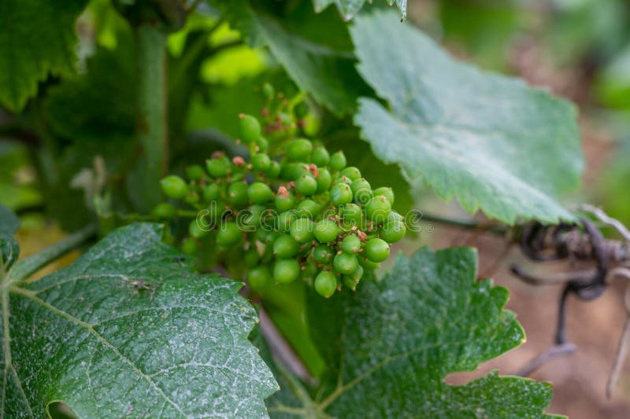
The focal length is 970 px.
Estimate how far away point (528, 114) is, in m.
0.392
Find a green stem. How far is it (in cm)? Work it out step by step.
Pixel: (151, 113)
Edge pixels: (148, 211), (151, 27)
Size in the image = sqrt((151 - 148)**2 + (211 - 27)**2) = 184 px
True size ~ 6.5 cm
Distance = focal length * true size / size in the image = 970 * 6.5 / 184 = 34.3 cm
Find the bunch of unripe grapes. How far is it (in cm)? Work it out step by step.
Pixel: (289, 211)
Edge pixels: (161, 181), (398, 240)
Size in the image = sqrt((398 - 161)**2 + (240 - 181)**2) = 244 px
True size ~ 7.0 cm
Distance = focal length * true size / size in the image = 970 * 7.0 / 244 = 27.8 cm
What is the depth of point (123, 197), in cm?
36.4
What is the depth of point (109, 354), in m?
0.265
